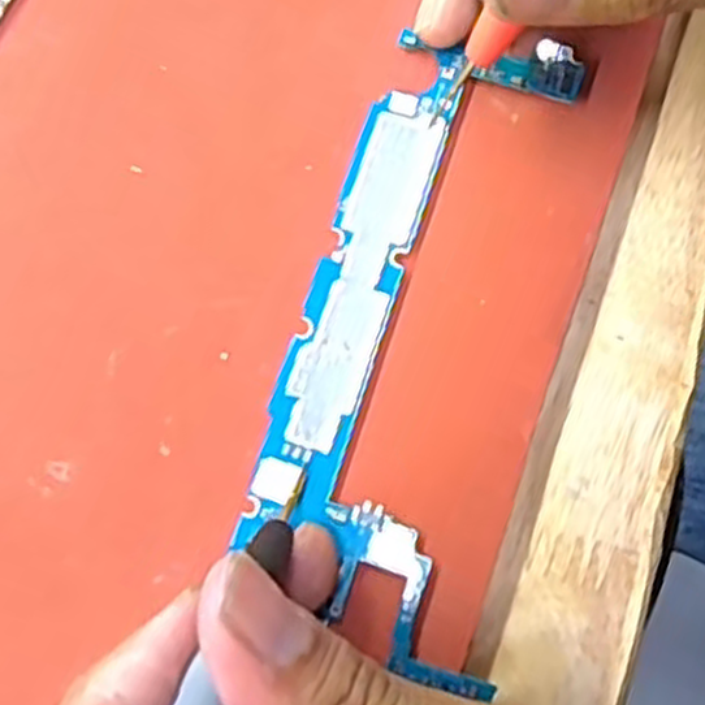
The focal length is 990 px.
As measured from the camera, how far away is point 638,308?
0.228 m

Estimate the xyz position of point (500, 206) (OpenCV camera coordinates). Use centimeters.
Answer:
(3.4, -3.4, 22.6)

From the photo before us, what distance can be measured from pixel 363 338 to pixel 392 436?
22 millimetres

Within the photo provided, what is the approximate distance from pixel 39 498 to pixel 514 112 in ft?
0.449

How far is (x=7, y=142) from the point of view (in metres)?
0.240

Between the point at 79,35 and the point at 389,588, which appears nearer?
the point at 389,588

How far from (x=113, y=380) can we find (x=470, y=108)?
0.337ft

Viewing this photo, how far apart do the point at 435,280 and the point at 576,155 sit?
4.5 cm

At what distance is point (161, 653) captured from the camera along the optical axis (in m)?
0.169

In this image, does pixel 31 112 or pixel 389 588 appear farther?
pixel 31 112

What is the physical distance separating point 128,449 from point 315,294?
0.053 metres

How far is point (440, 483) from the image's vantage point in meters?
0.219

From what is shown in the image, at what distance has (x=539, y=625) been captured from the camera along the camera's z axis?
0.730 feet

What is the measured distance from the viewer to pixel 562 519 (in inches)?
8.78

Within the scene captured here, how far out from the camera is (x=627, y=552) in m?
0.221

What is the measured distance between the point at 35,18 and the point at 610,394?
0.165 metres

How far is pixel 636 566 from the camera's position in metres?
0.221

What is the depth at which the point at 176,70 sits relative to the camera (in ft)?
0.780

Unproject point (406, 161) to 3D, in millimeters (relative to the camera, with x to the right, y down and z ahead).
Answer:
(13, -44, 227)

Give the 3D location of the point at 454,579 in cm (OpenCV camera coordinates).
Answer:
(2.2, 4.7, 21.7)
